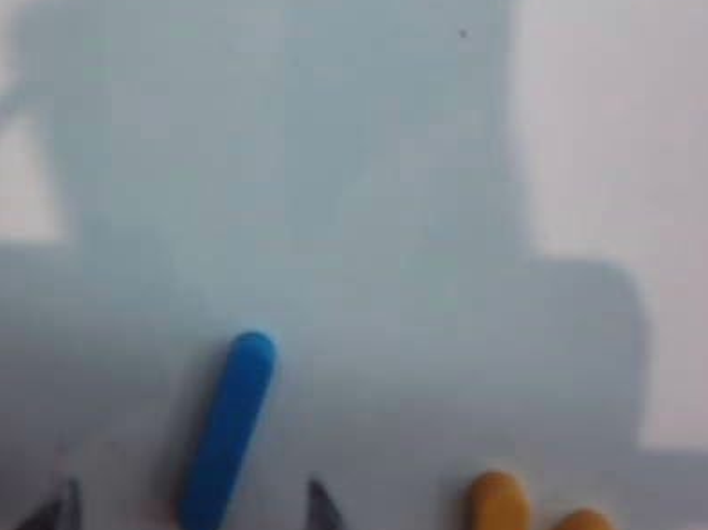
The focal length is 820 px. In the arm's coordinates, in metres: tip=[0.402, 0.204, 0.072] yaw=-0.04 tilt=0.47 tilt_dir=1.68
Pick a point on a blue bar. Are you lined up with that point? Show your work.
Blue bar: pixel (224, 431)
Spot straight below the gripper: (220, 419)
Offset right in the picture ≈ 0.001 m
Offset up in the picture ≈ -0.002 m
Picture right, in the arm's axes = (cos(yaw), sin(yaw)) = (cos(-0.04), sin(-0.04)) = (0.999, -0.040)
Picture up, in the arm's axes = (-sin(yaw), cos(yaw)) = (0.040, 0.999)
Move = offset right · picture right + offset up · picture up = 0.001 · (0.999, -0.040) + (-0.002) · (0.040, 0.999) = (0.001, -0.002) m
Target = tip + move = (0.402, 0.204) + (0.001, -0.002) = (0.403, 0.202) m
Distance to move = √(0.001² + (-0.002)²) = 0.002 m
Lined up (within 0.02 m)? 0.002 < 0.02, so yes
